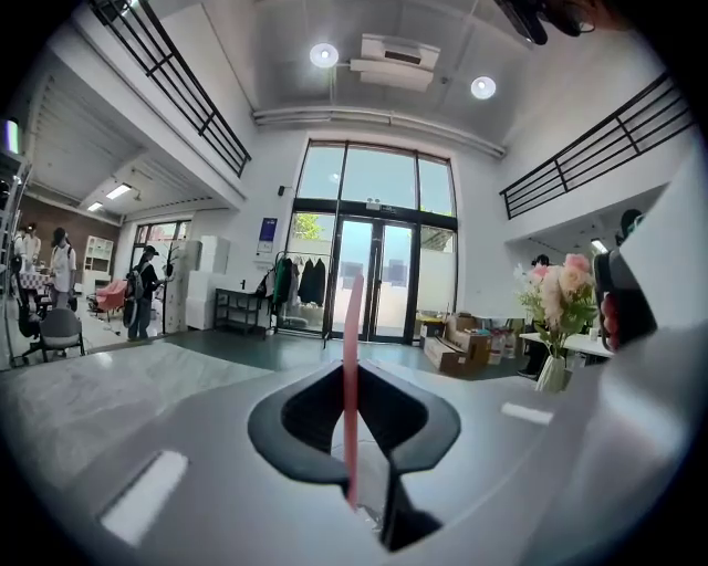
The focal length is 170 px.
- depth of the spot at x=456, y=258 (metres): 3.4
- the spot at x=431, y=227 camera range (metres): 3.5
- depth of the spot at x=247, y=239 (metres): 3.0
